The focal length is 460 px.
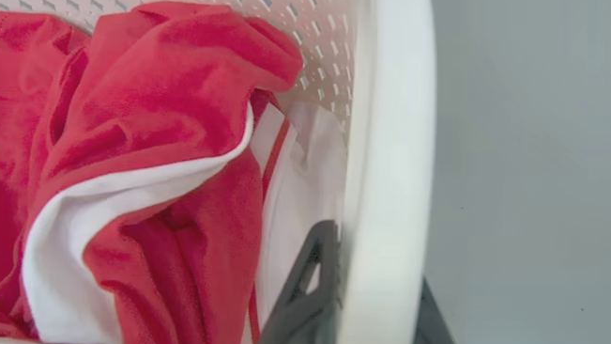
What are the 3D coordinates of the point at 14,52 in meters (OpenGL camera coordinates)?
(-0.114, 0.047, -0.187)

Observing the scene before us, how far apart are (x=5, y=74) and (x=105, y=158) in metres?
0.08

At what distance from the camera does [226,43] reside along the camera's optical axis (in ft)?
0.49

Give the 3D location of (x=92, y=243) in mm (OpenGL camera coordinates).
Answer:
(-62, -21, -142)

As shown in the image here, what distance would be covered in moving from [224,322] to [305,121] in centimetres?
7.1

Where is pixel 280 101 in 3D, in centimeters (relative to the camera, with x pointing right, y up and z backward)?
(-0.9, 2.6, -16.9)

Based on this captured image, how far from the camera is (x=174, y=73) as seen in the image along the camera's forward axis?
143mm

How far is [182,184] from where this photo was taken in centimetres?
14.2

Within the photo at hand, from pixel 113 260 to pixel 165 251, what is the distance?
0.60 inches

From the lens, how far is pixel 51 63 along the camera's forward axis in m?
0.18

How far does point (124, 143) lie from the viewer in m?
0.14

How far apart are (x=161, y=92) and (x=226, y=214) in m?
0.04

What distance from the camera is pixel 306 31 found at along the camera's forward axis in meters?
0.15

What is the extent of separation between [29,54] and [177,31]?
0.08m

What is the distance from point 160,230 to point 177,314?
2.6 centimetres

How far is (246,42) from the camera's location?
15.1cm

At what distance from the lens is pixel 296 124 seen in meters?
0.17

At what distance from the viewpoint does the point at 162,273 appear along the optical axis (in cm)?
15.0
